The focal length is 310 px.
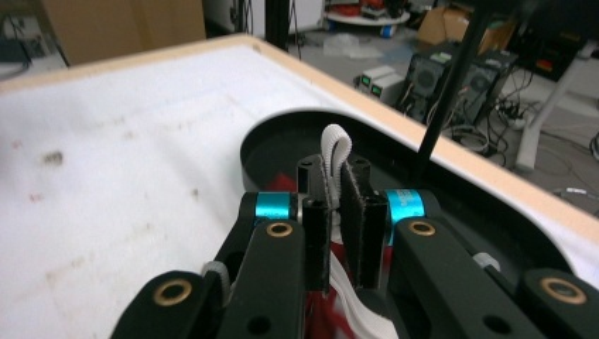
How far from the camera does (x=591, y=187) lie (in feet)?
4.355

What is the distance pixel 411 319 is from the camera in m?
0.068

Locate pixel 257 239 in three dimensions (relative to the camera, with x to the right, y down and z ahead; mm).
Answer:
(-9, 15, 67)

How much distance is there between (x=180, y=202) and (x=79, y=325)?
0.112 meters

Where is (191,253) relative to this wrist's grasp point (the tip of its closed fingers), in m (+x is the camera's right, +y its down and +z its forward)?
(-0.093, 0.059, 0.126)

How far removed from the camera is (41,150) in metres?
0.317

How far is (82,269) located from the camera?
0.223 m

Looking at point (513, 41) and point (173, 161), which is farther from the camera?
point (513, 41)

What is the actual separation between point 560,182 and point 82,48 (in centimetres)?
235.5

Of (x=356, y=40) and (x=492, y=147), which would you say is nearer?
(x=492, y=147)

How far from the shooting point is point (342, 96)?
0.477 m

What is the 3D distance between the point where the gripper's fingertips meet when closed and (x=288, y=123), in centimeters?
24.8

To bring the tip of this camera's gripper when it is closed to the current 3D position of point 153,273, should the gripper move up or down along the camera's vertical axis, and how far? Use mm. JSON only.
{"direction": "down", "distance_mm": 70}

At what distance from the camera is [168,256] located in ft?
0.771

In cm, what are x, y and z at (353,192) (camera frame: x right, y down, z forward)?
(1.6, 0.7, 8.8)

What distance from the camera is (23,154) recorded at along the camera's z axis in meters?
0.311

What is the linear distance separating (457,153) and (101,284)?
0.380 meters

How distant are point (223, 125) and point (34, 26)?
6.738 feet

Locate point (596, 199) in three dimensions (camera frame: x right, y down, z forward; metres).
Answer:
(1.230, 0.127, 1.262)

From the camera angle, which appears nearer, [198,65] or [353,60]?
[198,65]

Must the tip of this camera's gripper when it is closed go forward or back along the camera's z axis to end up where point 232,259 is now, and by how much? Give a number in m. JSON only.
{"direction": "back", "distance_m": 0.041}

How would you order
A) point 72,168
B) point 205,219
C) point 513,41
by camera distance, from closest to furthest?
point 205,219 < point 72,168 < point 513,41

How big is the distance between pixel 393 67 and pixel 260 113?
1994 millimetres

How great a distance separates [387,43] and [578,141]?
57.83 inches

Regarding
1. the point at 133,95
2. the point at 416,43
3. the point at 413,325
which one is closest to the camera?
the point at 413,325

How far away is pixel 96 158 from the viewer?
12.32 inches

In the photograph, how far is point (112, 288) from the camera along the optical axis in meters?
0.213
